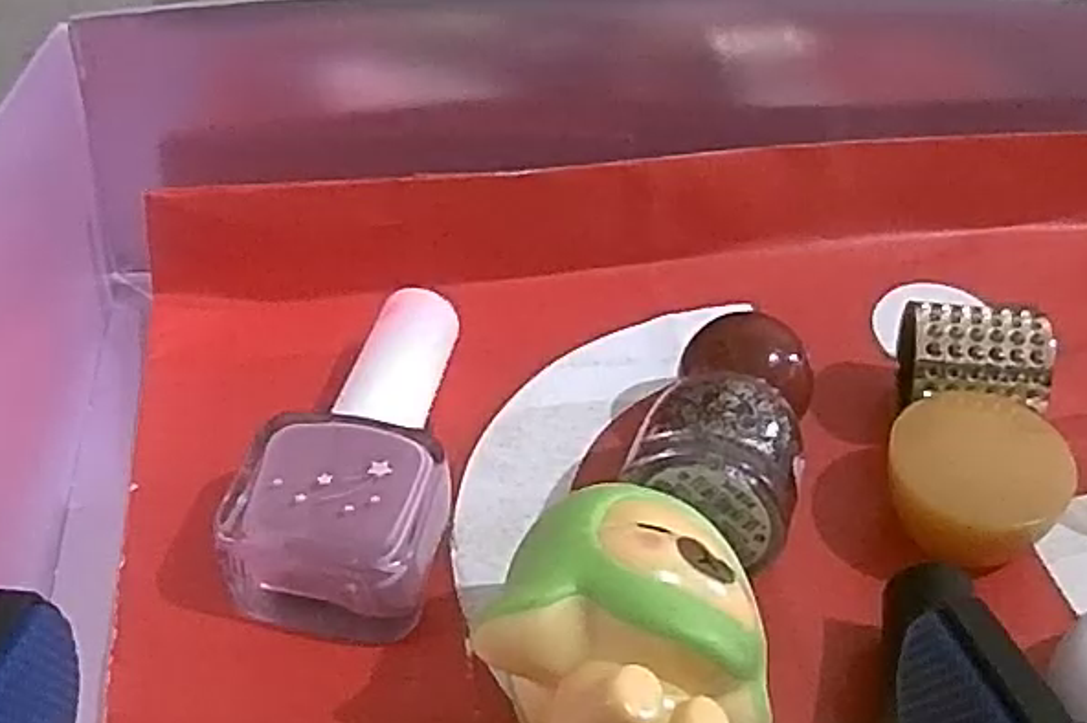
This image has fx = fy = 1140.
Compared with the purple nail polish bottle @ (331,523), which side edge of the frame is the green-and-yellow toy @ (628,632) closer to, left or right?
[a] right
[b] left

[a] right

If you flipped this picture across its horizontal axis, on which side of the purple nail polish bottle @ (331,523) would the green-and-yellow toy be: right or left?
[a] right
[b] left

[a] right

